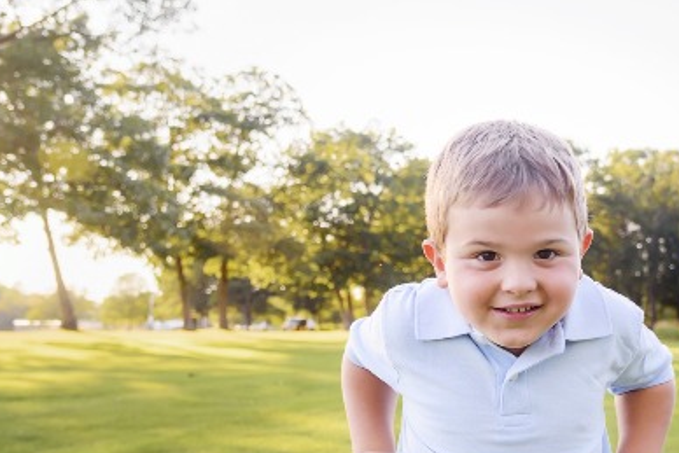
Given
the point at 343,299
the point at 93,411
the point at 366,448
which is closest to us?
the point at 366,448

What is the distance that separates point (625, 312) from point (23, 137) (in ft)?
65.1

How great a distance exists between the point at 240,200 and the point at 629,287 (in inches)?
1057

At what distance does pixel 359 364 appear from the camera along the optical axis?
1.86 meters

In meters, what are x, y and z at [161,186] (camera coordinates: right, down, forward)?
(-4.56, -0.99, 22.36)

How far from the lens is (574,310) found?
1.64 metres

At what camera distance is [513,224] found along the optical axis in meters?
1.50

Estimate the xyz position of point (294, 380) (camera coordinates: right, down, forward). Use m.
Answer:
(-0.73, 2.64, 13.65)

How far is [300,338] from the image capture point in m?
31.7

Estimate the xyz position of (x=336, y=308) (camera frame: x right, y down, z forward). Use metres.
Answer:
(-0.09, 7.07, 68.18)

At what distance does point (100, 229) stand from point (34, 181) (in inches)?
71.3

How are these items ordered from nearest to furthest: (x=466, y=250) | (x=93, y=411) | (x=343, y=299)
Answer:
(x=466, y=250) < (x=93, y=411) < (x=343, y=299)

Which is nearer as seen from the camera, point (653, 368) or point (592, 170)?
point (653, 368)

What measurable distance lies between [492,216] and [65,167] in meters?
19.8

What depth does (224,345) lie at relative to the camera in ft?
82.2

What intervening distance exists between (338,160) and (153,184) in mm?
25169

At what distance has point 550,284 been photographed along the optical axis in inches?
59.1

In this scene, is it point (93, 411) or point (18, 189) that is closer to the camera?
point (93, 411)

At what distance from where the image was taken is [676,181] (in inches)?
1934

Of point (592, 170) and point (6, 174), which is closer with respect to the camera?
point (6, 174)

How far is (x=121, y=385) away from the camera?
41.9ft

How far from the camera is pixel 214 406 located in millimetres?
10262

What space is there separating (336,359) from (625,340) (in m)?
18.5
